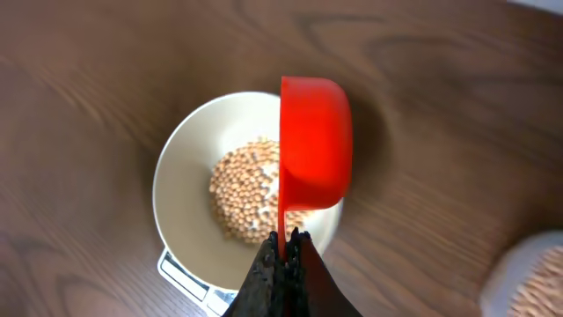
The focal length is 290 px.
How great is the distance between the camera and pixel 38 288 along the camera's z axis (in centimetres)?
39.8

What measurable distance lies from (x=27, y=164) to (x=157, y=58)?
0.875ft

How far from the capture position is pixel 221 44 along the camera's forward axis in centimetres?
39.0

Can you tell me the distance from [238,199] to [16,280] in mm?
379

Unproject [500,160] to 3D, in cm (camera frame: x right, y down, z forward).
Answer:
(22.5, 0.4, 28.7)

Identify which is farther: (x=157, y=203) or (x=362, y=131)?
(x=362, y=131)

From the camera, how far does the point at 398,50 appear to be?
0.329 metres

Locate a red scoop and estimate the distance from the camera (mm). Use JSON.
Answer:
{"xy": [313, 140], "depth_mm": 95}

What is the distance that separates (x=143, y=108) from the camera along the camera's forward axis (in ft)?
1.327

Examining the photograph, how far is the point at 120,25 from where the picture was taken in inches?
17.36

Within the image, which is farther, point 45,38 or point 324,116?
point 45,38

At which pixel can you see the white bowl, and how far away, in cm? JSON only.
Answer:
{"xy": [180, 190], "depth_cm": 28.1}

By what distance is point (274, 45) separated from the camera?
0.369 meters

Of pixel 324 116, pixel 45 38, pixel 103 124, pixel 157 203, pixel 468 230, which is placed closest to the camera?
pixel 324 116

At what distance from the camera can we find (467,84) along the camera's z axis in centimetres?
30.5

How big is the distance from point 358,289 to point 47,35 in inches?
24.03

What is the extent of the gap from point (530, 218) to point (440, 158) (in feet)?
0.316

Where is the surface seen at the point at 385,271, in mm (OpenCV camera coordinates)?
(111, 119, 295)

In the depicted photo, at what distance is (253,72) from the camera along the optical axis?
370mm
